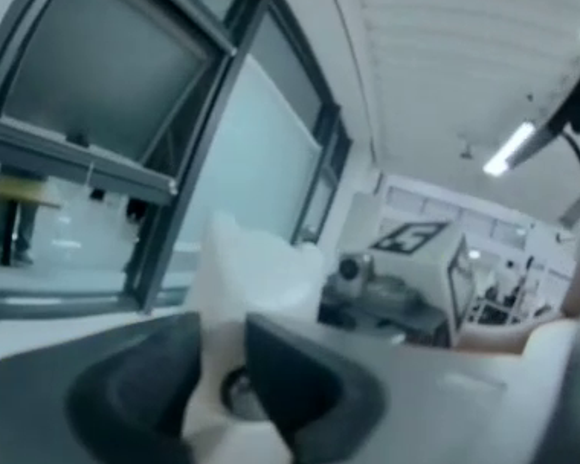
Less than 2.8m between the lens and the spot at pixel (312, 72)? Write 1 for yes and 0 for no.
1
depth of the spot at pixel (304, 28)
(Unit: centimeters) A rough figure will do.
Roughly 149cm
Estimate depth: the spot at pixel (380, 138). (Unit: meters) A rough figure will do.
Roughly 3.56m
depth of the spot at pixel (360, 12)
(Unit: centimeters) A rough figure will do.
Roughly 143cm
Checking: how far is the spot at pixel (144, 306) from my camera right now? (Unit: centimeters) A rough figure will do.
Roughly 103cm
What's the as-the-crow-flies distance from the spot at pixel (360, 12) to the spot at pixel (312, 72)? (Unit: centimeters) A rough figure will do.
Roughly 71cm
